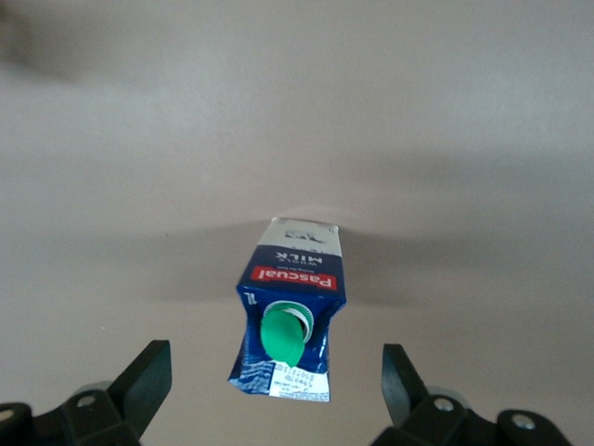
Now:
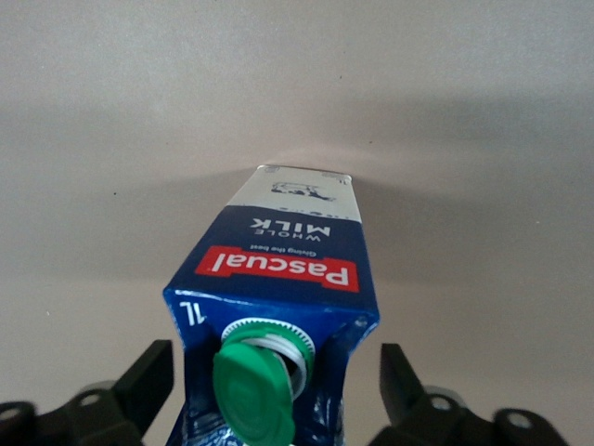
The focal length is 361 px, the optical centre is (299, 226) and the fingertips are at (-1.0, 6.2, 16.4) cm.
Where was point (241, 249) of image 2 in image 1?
[272, 268]
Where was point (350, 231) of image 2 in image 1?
[334, 261]
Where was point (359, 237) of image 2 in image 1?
[339, 264]
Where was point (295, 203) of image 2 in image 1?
[300, 244]
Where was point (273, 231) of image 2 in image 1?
[289, 260]
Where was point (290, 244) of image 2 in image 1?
[299, 266]
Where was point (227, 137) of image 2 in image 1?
[251, 196]
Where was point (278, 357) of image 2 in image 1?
[295, 317]
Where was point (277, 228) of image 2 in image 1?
[291, 258]
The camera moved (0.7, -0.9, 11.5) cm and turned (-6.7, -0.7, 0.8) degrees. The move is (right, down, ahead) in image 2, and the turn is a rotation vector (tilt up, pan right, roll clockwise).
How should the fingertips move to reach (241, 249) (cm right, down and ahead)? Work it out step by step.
Match in image 1: (272, 268)
Lens distortion: small
With the camera's turn undone = (272, 268) rotated by (6.7, 0.7, -0.8) degrees = (277, 226)
Shift in x = 277 − 241 = 36 px
Pixels from centre = 277 − 299 = -22 px
Depth = (focal length × move right − pixels from centre × move ahead) ÷ shift = (361 × 0.7 − (-22) × 11.5) ÷ 36 = (252.7 − (-253)) ÷ 36 = 505.7 ÷ 36 = 14.0 cm
Right of the camera = (x − centre x) × depth ÷ focal length = (241 − 299) × 14.0 ÷ 361 = -2.2 cm
Down from the camera = (y − centre y) × depth ÷ focal length = (249 − 226) × 14.0 ÷ 361 = 0.9 cm
Offset = (right, down, depth) − fingertips = (-2.2, 0.9, 14.0) − (-1.0, 6.2, 16.4) = (-1.2, -5.3, -2.4) cm
Would the fingertips close on that exact spot? no
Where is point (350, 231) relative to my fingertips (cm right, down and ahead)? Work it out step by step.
Match in image 1: (334, 261)
Lens distortion: small
With the camera's turn undone = (334, 261) rotated by (6.7, 0.7, -0.8) degrees = (338, 218)
Shift in y = 218 − 231 = -13 px
Pixels from centre = 218 − 226 = -8 px
Depth = (focal length × move down − pixels from centre × move ahead) ÷ shift = (361 × (-0.9) − (-8) × 11.5) ÷ (-13) = (-324.9 − (-92)) ÷ (-13) = -232.9 ÷ (-13) = 17.9 cm
Right of the camera = (x − centre x) × depth ÷ focal length = (350 − 299) × 17.9 ÷ 361 = 2.5 cm
Down from the camera = (y − centre y) × depth ÷ focal length = (231 − 226) × 17.9 ÷ 361 = 0.2 cm
Offset = (right, down, depth) − fingertips = (2.5, 0.2, 17.9) − (-1.0, 6.2, 16.4) = (3.5, -6.0, 1.5) cm
Would the fingertips close on that exact spot? no
